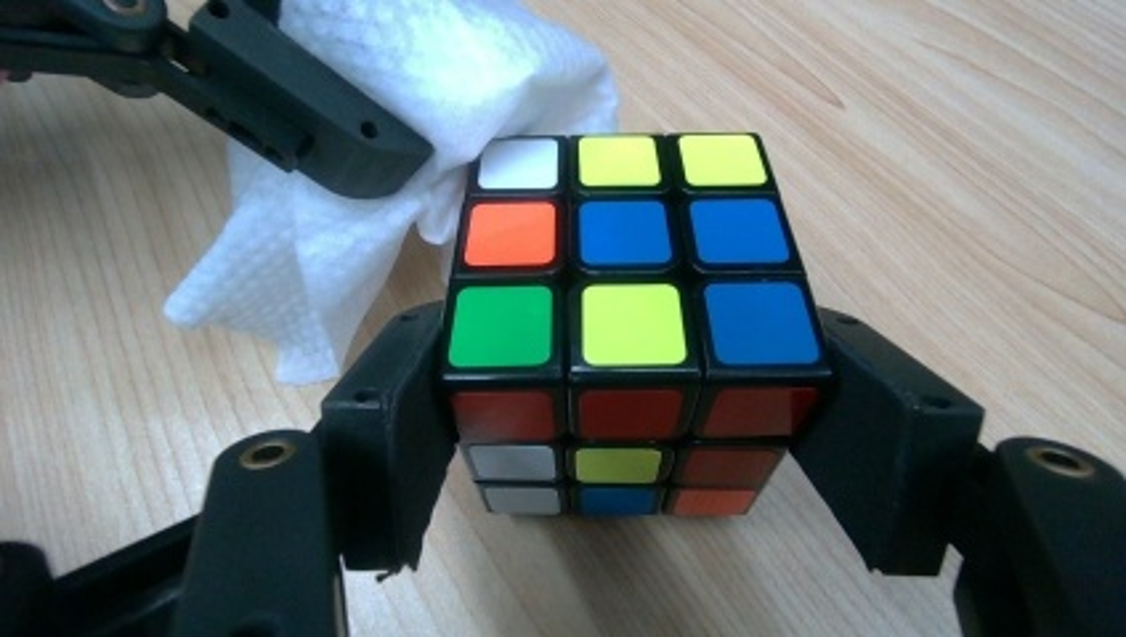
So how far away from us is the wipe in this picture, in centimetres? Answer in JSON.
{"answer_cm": 11.5}

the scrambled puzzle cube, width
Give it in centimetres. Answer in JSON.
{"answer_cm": 4.7}

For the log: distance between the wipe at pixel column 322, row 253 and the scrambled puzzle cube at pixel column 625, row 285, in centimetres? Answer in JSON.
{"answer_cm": 6.8}

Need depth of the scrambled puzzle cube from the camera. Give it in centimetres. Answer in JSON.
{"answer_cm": 7.7}

